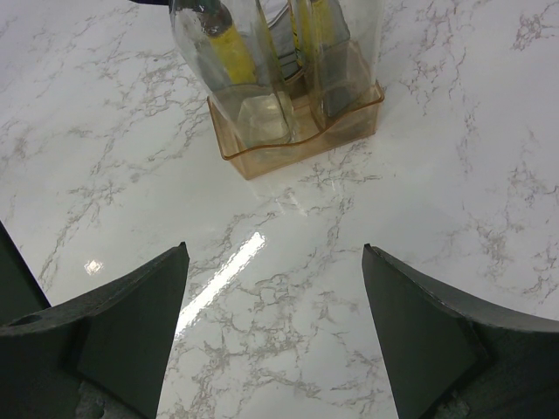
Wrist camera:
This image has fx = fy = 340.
Out of the surface at (359, 46) and the surface at (392, 205), the one further from the camera is the surface at (392, 205).
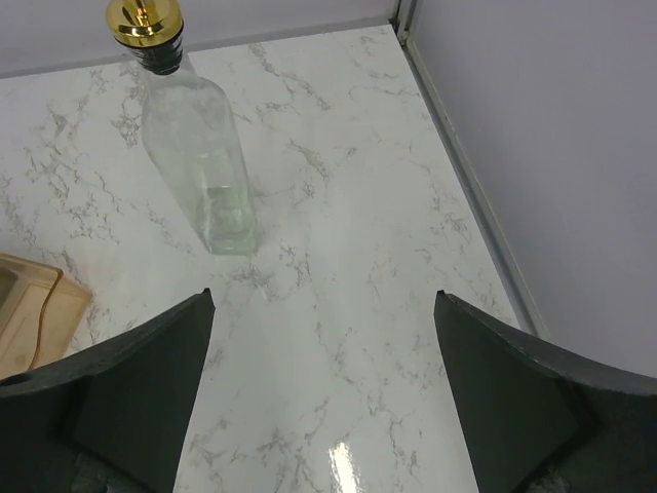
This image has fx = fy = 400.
Out of the surface at (36, 39) and the surface at (131, 451), the one further from the camera is the surface at (36, 39).
